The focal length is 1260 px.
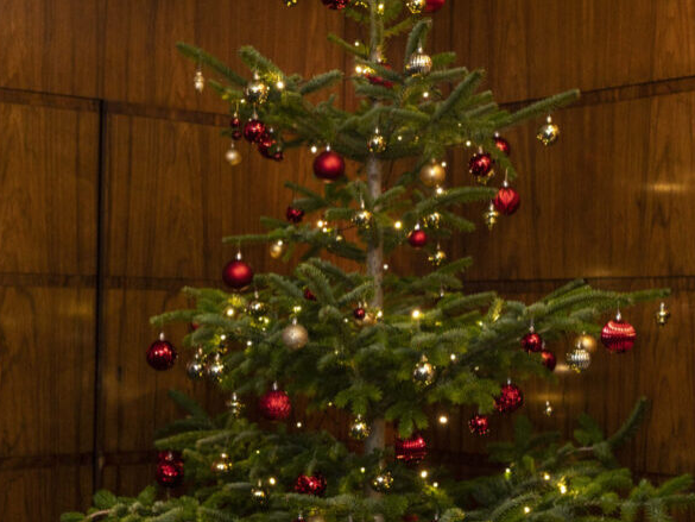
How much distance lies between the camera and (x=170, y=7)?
13.4ft

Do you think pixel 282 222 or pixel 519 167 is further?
pixel 519 167

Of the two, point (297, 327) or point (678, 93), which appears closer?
point (297, 327)

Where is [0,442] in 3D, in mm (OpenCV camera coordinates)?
(-1022, 536, 3725)

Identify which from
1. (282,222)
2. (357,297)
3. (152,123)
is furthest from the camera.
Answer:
(152,123)

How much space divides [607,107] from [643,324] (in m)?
0.68

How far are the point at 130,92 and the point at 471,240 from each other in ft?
4.03

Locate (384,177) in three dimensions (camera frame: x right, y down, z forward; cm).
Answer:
(13, -29, 444)

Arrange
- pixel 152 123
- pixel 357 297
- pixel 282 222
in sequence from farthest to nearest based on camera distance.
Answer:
1. pixel 152 123
2. pixel 282 222
3. pixel 357 297

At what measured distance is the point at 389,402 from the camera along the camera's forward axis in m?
3.16

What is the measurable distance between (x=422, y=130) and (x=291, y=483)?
3.27 feet

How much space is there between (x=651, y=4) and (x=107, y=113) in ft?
5.60

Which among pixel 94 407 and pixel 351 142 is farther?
pixel 94 407

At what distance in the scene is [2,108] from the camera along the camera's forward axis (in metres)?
3.78

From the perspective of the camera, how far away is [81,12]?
3.92 meters

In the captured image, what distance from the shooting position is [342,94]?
4471 millimetres

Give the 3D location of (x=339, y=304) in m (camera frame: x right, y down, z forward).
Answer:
(-0.02, 0.10, 2.91)

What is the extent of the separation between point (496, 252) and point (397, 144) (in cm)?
105

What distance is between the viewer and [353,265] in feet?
14.0

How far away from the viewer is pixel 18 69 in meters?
3.81

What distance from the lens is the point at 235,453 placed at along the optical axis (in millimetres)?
3425

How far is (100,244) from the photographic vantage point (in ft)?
12.9

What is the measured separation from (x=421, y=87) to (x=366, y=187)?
0.91 feet
